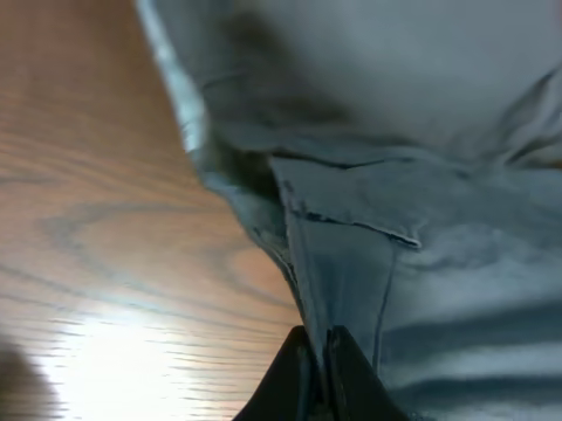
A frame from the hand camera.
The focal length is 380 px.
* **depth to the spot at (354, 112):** 36cm
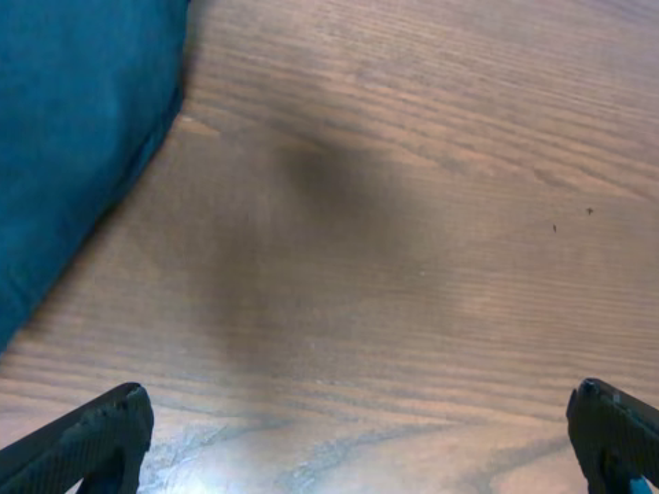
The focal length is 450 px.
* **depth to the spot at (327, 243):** 30cm
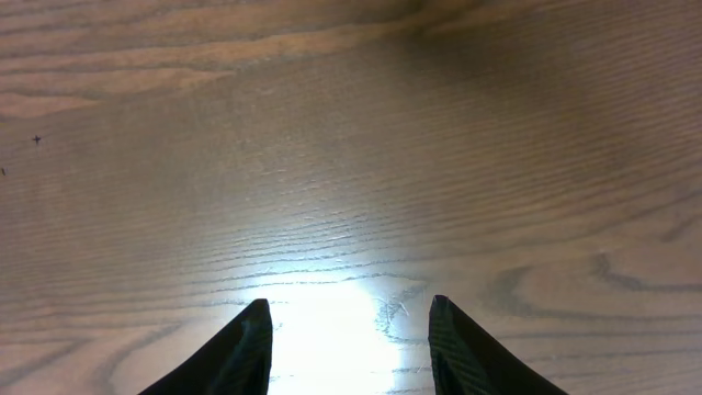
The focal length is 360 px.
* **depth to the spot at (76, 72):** 26cm
